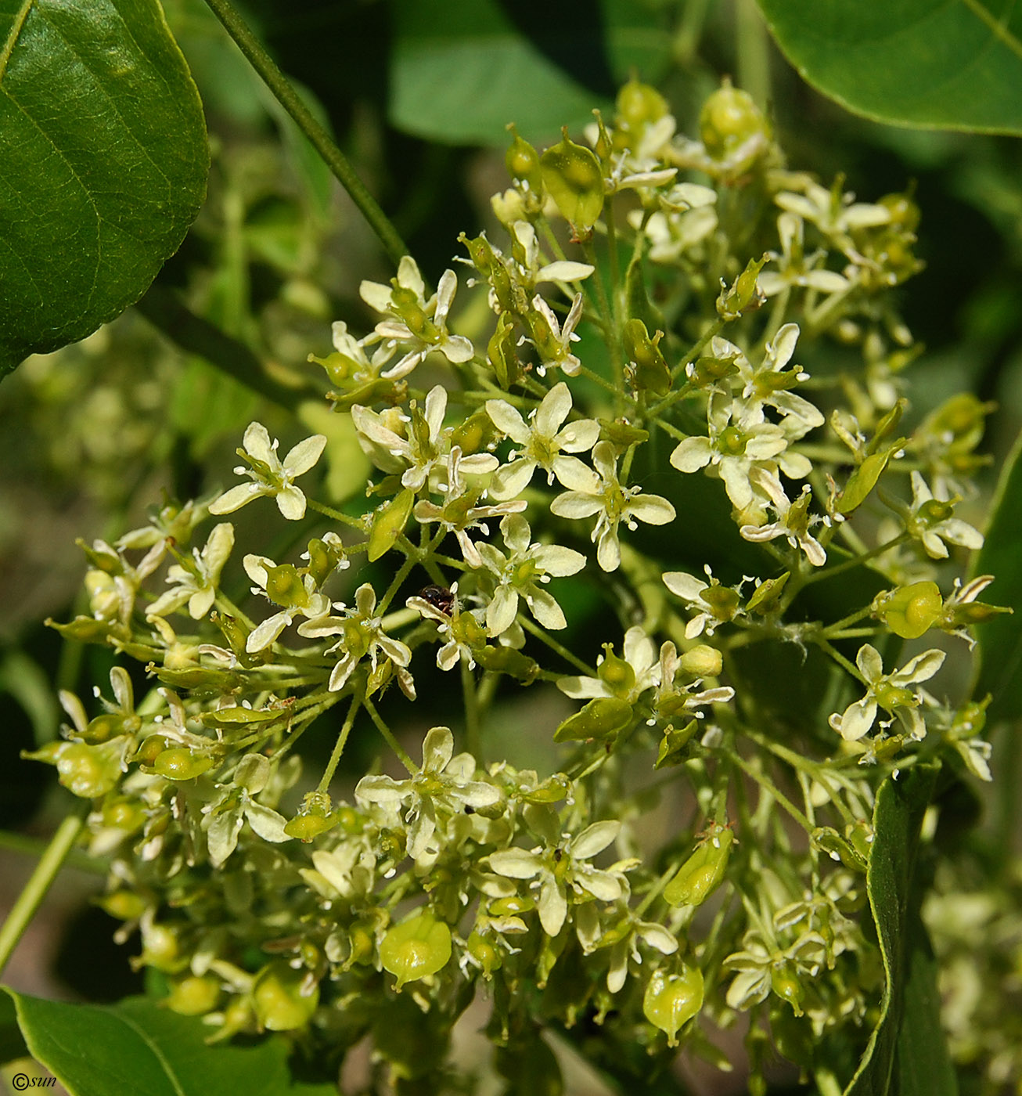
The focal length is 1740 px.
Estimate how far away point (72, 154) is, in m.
0.159
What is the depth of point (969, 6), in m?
0.202
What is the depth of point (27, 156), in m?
0.157
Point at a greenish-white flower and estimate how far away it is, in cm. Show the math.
Pixel: (430, 791)
Edges: (359, 802), (474, 769)
Span in pixels = sqrt((474 - 359)^2 + (802 - 769)^2) = 120 px
Actual span ≈ 1.1 cm
Depth = focal length * actual span / span in pixels = 1740 * 1.1 / 120 = 16.0 cm
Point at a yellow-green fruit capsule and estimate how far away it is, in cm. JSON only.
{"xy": [574, 182], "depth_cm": 16.4}
